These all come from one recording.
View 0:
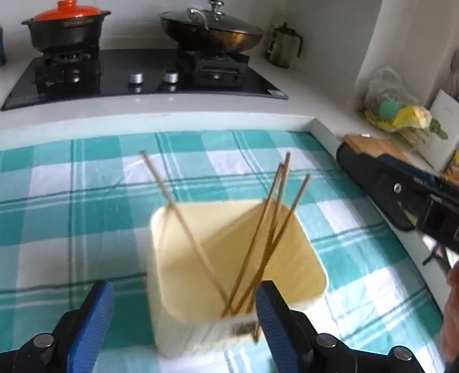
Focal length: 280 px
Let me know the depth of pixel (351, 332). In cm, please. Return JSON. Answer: {"answer_cm": 34.5}
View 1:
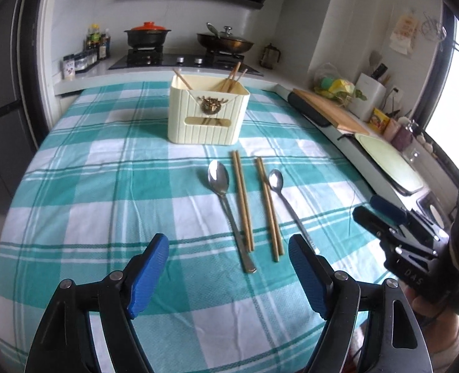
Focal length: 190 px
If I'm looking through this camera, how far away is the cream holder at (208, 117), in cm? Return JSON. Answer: {"answer_cm": 37.1}
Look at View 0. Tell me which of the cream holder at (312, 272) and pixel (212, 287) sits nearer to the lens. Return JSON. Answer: {"answer": "cream holder at (312, 272)"}
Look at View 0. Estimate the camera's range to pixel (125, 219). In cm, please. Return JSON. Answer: {"answer_cm": 39.8}
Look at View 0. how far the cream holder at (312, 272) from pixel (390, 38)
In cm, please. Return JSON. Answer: {"answer_cm": 89.3}
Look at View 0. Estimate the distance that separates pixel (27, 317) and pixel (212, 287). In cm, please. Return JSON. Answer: {"answer_cm": 24.5}
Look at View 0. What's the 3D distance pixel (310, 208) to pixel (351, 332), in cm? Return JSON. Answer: {"answer_cm": 24.7}
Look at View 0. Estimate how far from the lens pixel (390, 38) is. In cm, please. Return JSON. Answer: {"answer_cm": 73.4}
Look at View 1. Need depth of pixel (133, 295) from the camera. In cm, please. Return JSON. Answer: {"answer_cm": 6.4}
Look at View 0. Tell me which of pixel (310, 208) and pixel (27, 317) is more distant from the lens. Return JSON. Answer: {"answer": "pixel (310, 208)"}
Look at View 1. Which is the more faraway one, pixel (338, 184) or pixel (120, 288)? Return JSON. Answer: {"answer": "pixel (338, 184)"}
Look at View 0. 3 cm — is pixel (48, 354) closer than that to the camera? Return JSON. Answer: {"answer": false}
